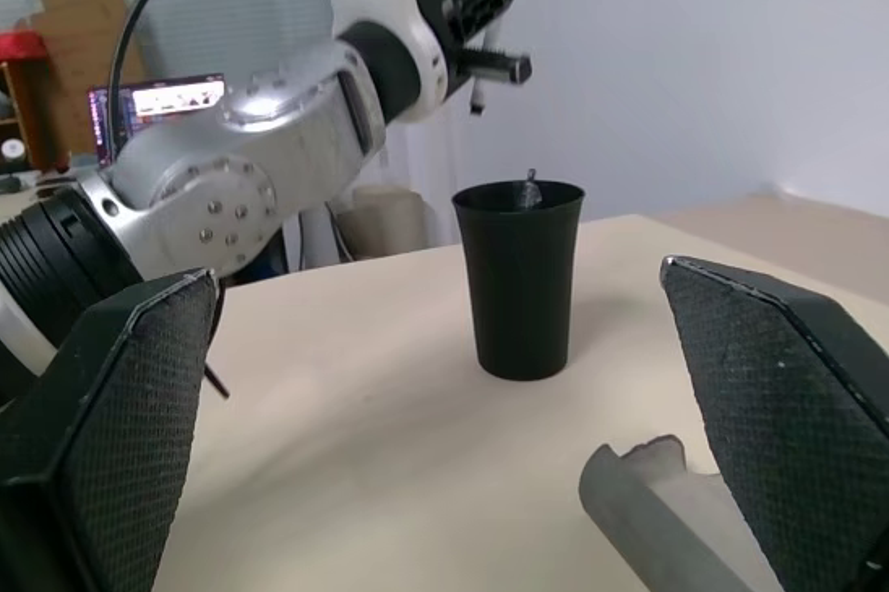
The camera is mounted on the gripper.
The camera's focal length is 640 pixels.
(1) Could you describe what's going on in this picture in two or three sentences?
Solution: A pale tabletop is seen between two dark, textured gripper fingers, with a dark container standing on it and a curled grey piece of material near the right finger. A silver, white and black robot arm reaches in from the left. Behind it are a lit screen and some clutter, with a plain pale wall to the right.
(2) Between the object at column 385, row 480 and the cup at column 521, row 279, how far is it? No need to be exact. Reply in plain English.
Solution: Measured in 3D, the distance from the cup at column 521, row 279 to the object at column 385, row 480 is 14 cm.
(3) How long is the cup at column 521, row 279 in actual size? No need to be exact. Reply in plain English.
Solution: The longest visible dimension of the cup at column 521, row 279 is 13 cm.
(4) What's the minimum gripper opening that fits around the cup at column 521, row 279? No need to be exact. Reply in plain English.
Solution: The cup at column 521, row 279 has a width of 7 cm.
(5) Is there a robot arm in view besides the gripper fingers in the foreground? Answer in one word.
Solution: Yes
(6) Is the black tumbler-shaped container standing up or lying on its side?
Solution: It is standing upright on the table.
